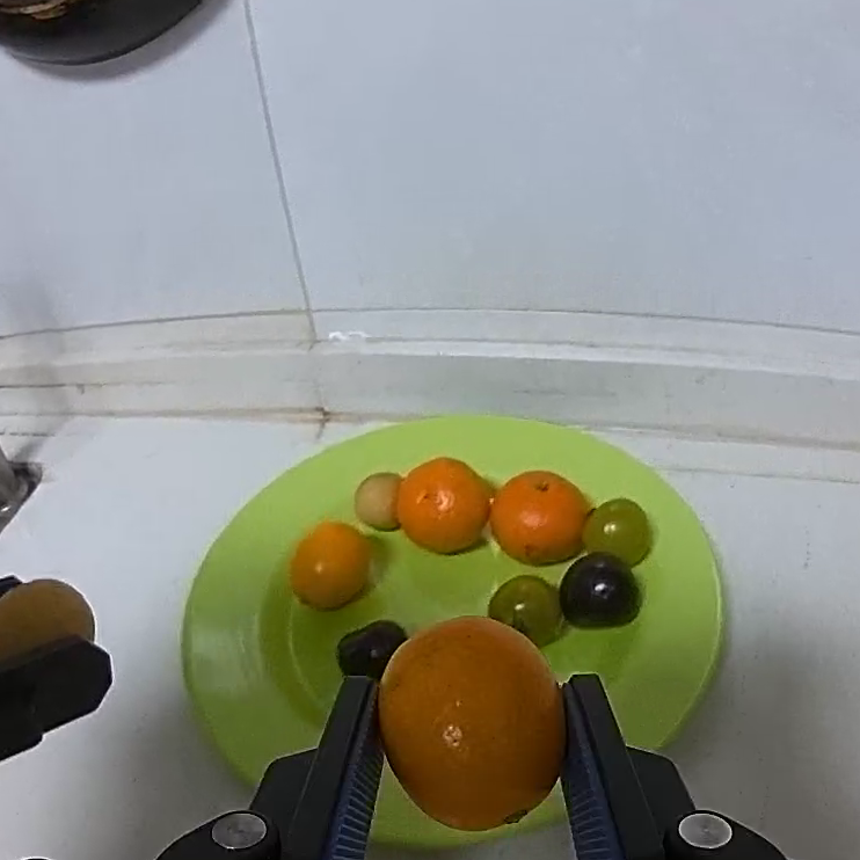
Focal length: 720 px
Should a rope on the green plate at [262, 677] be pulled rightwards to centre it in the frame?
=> Yes
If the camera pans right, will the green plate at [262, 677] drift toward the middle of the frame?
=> No
